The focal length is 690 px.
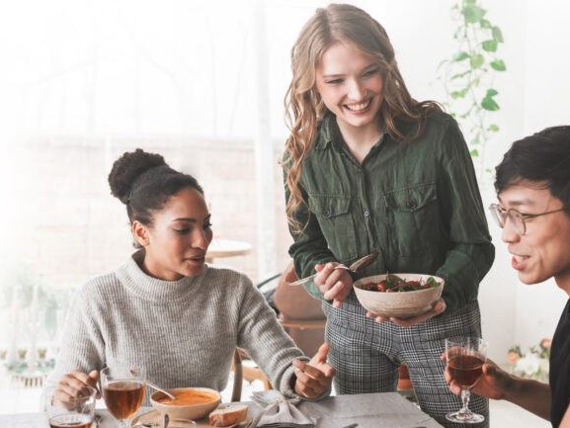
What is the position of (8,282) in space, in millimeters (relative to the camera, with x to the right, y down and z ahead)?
(-1828, 451, 4566)

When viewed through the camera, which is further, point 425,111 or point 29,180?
point 29,180

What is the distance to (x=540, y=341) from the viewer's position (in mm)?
4037

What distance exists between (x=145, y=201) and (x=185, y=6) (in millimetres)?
2995

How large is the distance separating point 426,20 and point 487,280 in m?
1.66

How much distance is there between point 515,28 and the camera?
4.24 metres

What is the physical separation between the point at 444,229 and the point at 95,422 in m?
1.01

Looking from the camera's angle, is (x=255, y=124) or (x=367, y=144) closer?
(x=367, y=144)

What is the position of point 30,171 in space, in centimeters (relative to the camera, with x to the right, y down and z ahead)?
(-168, -28, 455)

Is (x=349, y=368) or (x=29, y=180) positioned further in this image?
(x=29, y=180)

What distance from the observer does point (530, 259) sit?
4.26ft

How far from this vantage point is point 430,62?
4.25m

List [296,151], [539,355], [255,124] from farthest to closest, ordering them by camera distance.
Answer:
[255,124], [539,355], [296,151]

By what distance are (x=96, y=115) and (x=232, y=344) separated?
10.2ft

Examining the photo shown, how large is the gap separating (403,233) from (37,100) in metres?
3.45

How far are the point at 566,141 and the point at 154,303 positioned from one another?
1.14 meters

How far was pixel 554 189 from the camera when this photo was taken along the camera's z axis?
1253 millimetres

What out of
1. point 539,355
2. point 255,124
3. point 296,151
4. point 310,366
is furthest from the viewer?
point 255,124

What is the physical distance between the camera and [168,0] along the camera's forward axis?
4.58m

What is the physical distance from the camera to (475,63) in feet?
13.5

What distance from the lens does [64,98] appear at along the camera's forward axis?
4604mm

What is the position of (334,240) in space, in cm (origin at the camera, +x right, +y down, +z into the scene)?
(14, 8, 196)

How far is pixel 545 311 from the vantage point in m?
4.04
